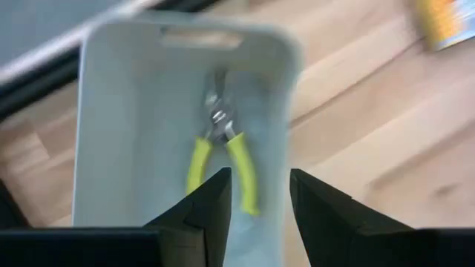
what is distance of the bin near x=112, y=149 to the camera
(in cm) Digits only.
17.7
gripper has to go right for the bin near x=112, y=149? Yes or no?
No.
